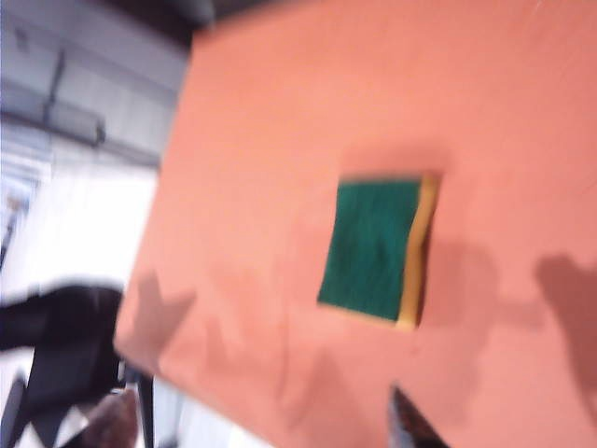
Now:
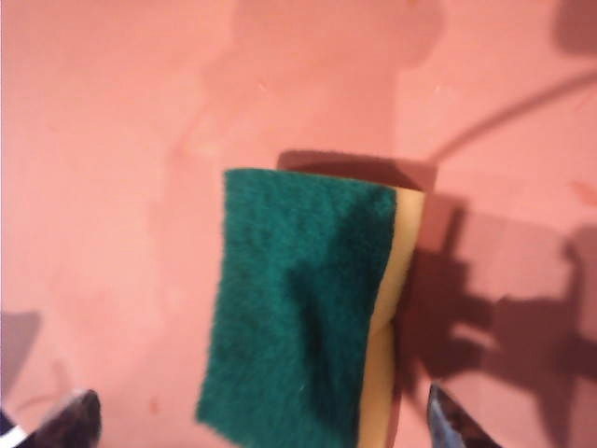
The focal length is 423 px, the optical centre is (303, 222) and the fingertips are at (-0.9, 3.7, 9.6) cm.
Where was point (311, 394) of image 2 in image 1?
[379, 277]
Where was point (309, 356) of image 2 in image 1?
[378, 260]
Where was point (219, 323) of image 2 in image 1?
[331, 252]
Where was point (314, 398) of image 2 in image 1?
[381, 277]
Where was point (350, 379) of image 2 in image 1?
[398, 269]
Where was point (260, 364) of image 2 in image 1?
[354, 265]
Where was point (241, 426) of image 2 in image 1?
[343, 296]
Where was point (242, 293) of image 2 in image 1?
[345, 234]
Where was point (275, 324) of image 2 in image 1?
[362, 246]
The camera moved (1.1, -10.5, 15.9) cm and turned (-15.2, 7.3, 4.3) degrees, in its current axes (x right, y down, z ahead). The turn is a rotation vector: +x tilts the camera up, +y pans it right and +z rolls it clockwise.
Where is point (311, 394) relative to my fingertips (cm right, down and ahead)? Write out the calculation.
Same point in image 1: (379, 277)
Lens distortion: small
Without the rotation = (379, 277) rotated by (15.2, -7.3, -4.3) degrees = (324, 160)
Parallax in y = 160 - 394 = -234 px
Pixels from centre = 160 - 222 = -62 px
Depth = (focal length * move down - pixels from centre * move ahead) / parallax = (423 * (-10.5) - (-62) * 15.9) / (-234) = (-4441.5 - (-985.8)) / (-234) = -3455.7 / (-234) = 14.8 cm
Right of the camera = (x - centre x) * depth / focal length = (311 - 303) * 14.8 / 423 = 0.3 cm
Down from the camera = (y - centre y) * depth / focal length = (394 - 222) * 14.8 / 423 = 6.0 cm
Offset = (right, down, depth) - fingertips = (0.3, 6.0, 14.8) - (-0.9, 3.7, 9.6) = (1.2, 2.3, 5.2) cm
Is that point where the fingertips would close? no
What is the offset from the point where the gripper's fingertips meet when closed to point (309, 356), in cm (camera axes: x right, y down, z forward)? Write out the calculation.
Same point in image 1: (378, 260)
Lens distortion: small
Without the rotation = (378, 260) rotated by (15.2, -7.3, -4.3) degrees = (322, 143)
Parallax in y = 143 - 356 = -213 px
Pixels from centre = 143 - 222 = -79 px
Depth = (focal length * move down - pixels from centre * move ahead) / parallax = (423 * (-10.5) - (-79) * 15.9) / (-213) = (-4441.5 - (-1256.1)) / (-213) = -3185.4 / (-213) = 15.0 cm
Right of the camera = (x - centre x) * depth / focal length = (309 - 303) * 15.0 / 423 = 0.2 cm
Down from the camera = (y - centre y) * depth / focal length = (356 - 222) * 15.0 / 423 = 4.8 cm
Offset = (right, down, depth) - fingertips = (0.2, 4.8, 15.0) - (-0.9, 3.7, 9.6) = (1.1, 1.1, 5.4) cm
Is that point where the fingertips would close? no
